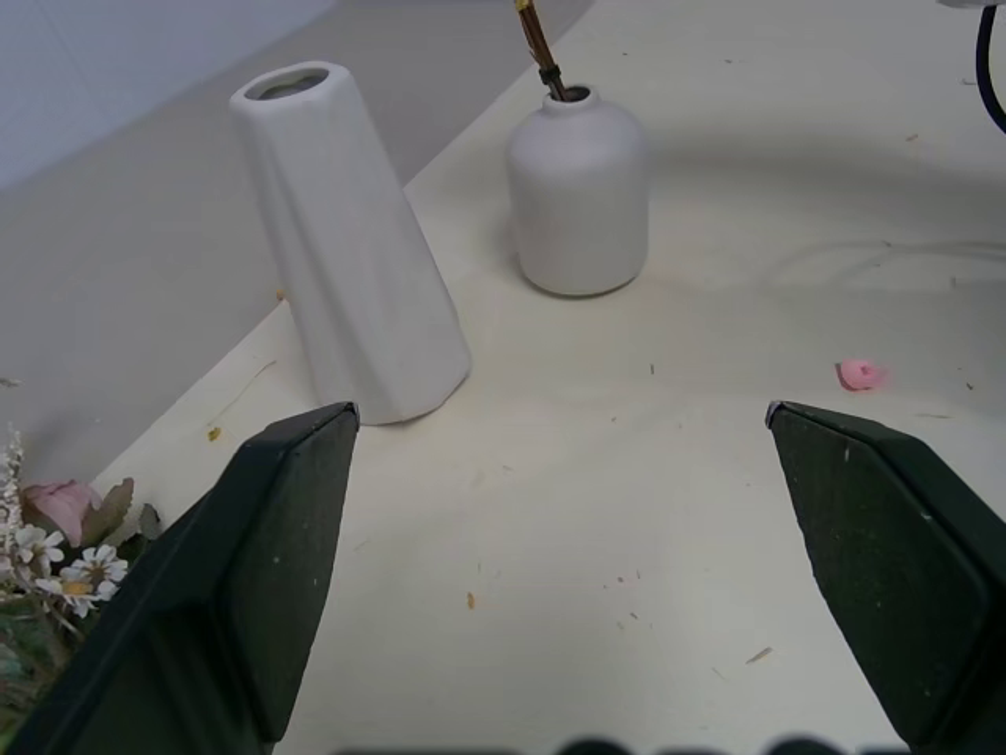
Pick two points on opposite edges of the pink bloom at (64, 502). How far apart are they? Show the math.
Actual size ≈ 1.8 cm
Edge pixels: (50, 518), (83, 484)
Size in the image = √((83 − 50)² + (518 − 484)²) = 47 px
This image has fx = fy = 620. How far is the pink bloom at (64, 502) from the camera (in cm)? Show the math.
Distance from the camera = focal length × actual size ÷ size in the image = 620 × 1.8 ÷ 47 = 23.7 cm
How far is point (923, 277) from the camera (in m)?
0.307
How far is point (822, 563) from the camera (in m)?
0.088
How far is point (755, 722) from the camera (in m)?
0.184
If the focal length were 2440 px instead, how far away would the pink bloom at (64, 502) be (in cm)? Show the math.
Distance from the camera = focal length × actual size ÷ size in the image = 2440 × 1.8 ÷ 47 = 93.4 cm
